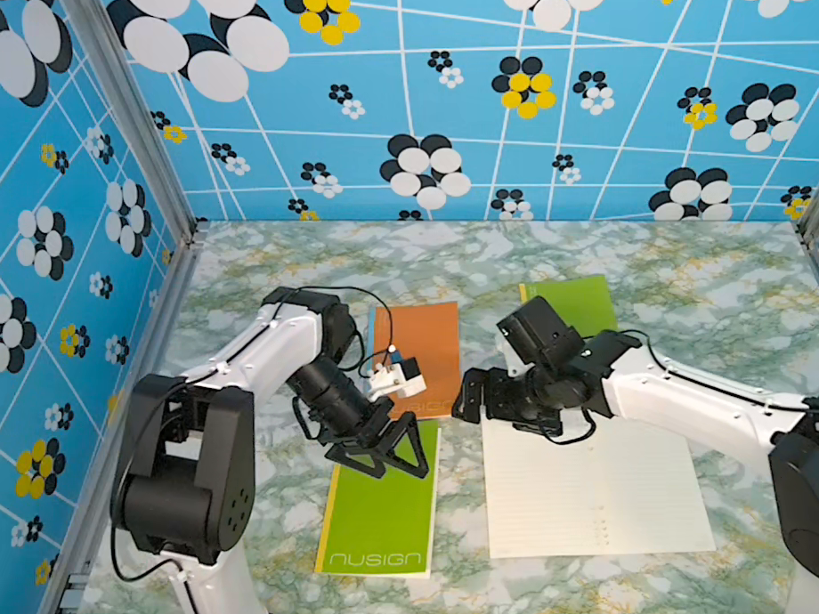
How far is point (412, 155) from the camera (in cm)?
114.7
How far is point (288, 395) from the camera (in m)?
1.010
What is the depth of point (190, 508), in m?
0.495
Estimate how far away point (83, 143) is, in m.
0.958
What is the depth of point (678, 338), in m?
1.072
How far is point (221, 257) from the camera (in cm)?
118.8
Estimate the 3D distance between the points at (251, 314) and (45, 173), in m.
0.364
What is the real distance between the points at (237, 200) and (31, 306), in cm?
45.9
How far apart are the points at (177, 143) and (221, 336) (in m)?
0.345
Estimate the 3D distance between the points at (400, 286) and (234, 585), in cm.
62.3
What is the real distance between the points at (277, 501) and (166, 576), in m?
0.360
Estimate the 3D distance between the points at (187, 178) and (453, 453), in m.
0.692
